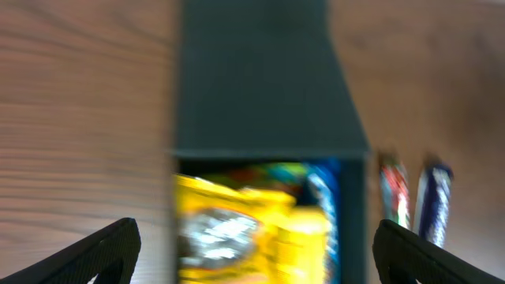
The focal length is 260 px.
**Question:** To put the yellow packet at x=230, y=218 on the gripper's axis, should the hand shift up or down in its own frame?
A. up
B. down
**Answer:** B

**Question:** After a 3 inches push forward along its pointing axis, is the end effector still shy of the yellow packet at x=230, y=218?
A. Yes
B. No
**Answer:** A

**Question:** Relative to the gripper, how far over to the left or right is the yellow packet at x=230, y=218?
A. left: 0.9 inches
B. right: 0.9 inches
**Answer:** A

